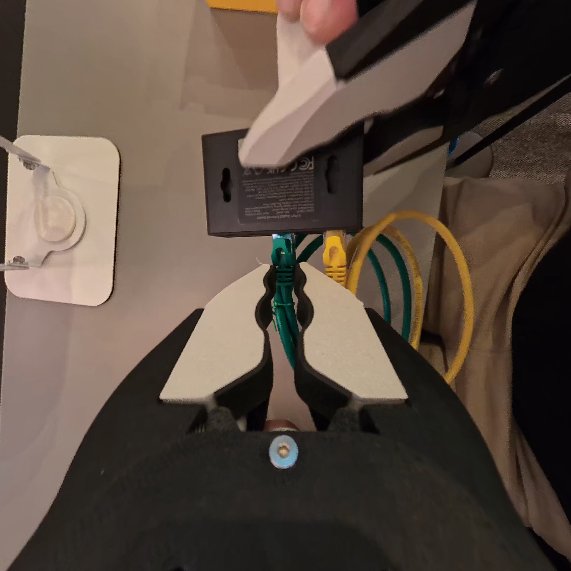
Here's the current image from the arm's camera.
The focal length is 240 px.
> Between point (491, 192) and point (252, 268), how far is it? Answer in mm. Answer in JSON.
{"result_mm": 325}
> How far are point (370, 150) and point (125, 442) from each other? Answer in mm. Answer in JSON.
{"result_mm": 155}
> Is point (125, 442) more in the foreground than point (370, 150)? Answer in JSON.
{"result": true}
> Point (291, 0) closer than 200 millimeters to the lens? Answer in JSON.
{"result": true}
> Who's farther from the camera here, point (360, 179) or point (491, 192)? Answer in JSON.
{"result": "point (491, 192)"}
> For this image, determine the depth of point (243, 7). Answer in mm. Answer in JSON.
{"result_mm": 290}
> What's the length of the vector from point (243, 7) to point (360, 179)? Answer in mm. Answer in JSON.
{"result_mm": 349}
